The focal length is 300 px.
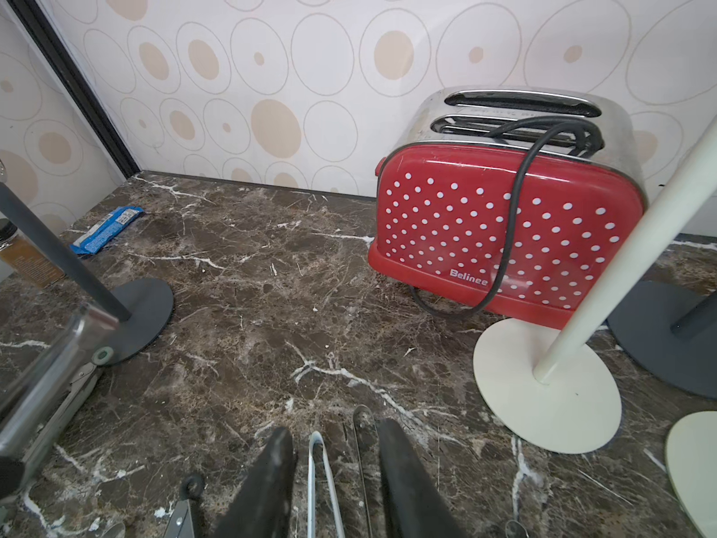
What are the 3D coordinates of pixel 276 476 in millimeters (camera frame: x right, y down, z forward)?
(-20, 45, 70)

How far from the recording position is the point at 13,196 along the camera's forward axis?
272 millimetres

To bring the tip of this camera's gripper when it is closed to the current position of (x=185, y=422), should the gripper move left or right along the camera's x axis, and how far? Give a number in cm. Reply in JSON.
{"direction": "left", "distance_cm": 19.0}

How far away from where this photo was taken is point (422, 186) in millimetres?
320

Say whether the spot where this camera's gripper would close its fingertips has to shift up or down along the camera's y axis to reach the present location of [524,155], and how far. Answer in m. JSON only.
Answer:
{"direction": "up", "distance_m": 0.143}

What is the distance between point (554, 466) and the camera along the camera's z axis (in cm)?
29.5

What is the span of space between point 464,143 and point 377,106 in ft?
0.83

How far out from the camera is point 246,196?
0.60m

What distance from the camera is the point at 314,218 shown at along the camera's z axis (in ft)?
1.78

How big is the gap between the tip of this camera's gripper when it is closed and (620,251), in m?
0.23

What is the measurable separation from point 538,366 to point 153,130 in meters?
0.82

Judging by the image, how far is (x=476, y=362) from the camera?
14.03 inches

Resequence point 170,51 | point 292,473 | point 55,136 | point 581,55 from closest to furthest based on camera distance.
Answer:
1. point 292,473
2. point 581,55
3. point 170,51
4. point 55,136

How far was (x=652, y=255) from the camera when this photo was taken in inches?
8.13

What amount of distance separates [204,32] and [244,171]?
240 millimetres

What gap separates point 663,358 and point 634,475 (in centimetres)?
13.2

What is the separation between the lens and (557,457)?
0.30 metres

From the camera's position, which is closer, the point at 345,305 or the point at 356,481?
the point at 356,481

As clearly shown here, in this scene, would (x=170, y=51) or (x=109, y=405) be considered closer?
(x=109, y=405)

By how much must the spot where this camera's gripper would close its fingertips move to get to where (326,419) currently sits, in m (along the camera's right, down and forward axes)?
(-0.029, 0.102, 0.229)

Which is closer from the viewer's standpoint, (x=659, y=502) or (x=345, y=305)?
(x=659, y=502)

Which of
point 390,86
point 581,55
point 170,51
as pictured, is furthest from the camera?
point 170,51

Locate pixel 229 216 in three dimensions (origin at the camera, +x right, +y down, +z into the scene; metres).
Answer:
(-0.251, -0.095, 0.561)

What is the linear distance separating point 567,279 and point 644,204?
0.09 meters

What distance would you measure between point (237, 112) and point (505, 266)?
21.10 inches

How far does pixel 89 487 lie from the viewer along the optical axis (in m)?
0.29

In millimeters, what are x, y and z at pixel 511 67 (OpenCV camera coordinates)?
(202, -251, 417)
